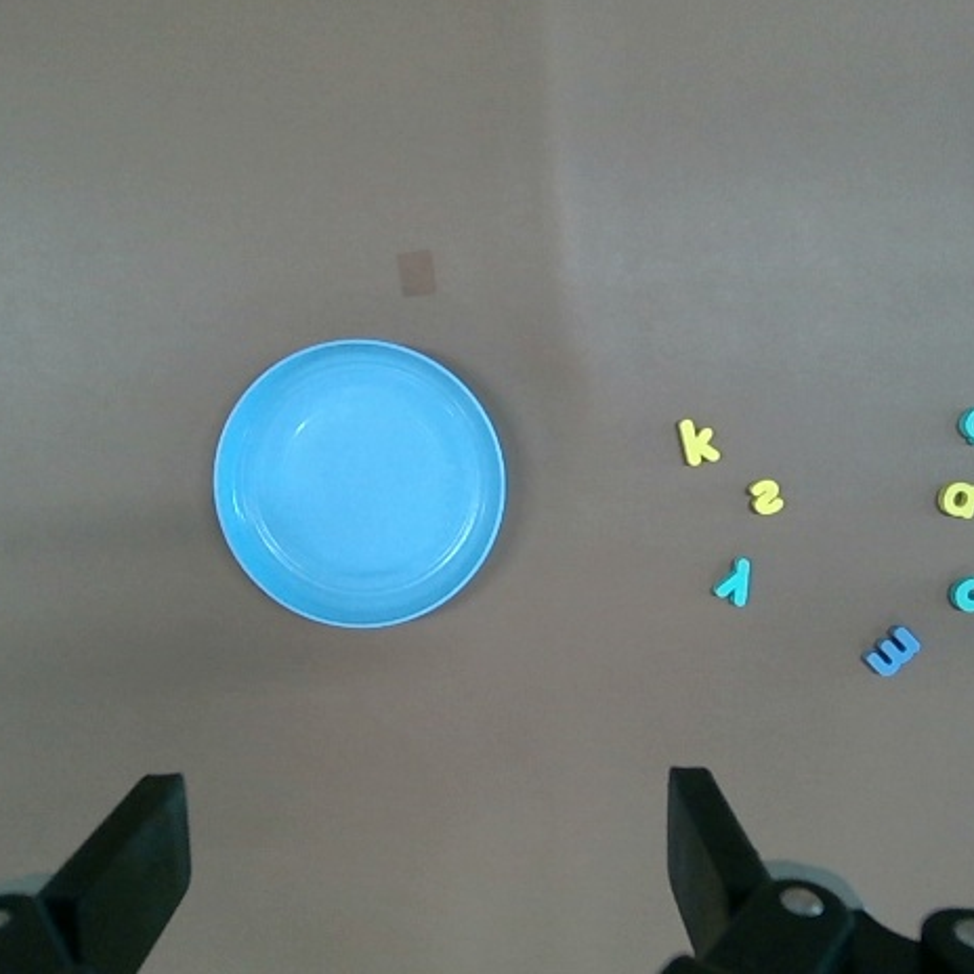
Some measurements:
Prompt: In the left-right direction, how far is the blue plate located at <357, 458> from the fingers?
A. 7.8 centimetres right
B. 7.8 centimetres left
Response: B

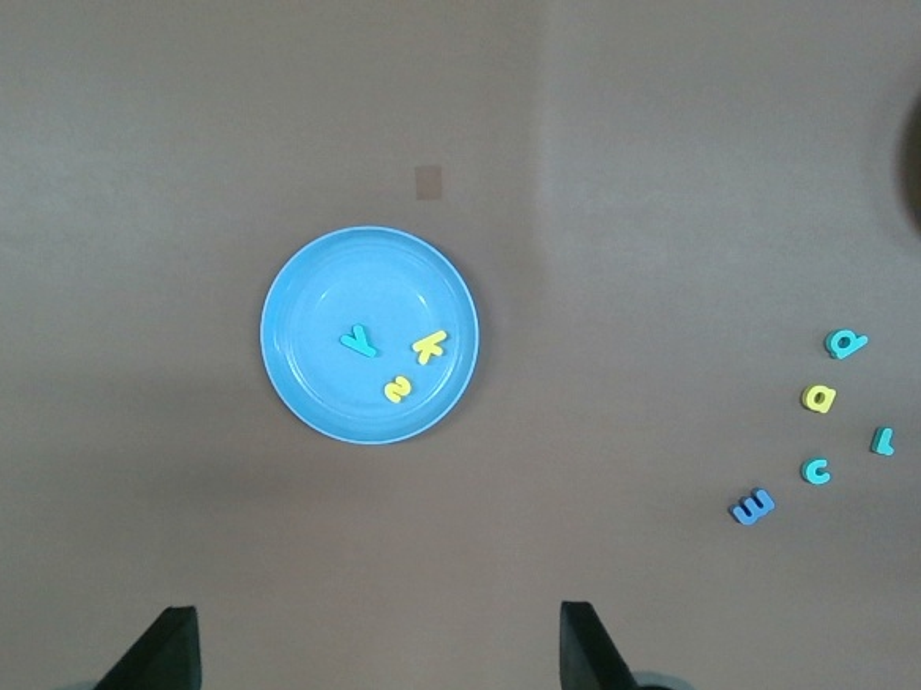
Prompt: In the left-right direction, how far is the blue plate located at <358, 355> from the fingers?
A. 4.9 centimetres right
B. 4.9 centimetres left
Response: B

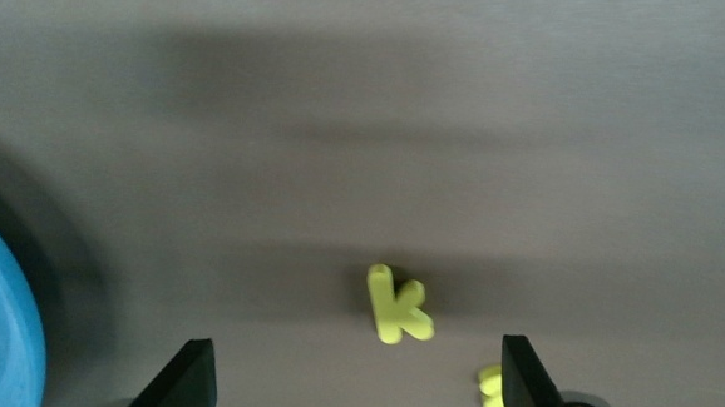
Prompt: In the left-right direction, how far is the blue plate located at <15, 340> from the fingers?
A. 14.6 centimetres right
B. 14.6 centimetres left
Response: B

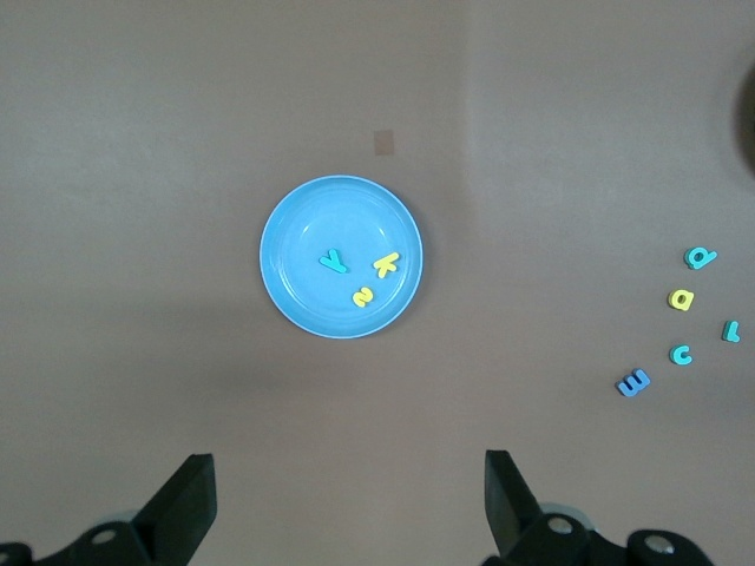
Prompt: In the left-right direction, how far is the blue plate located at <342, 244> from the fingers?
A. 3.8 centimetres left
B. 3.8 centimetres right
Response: A

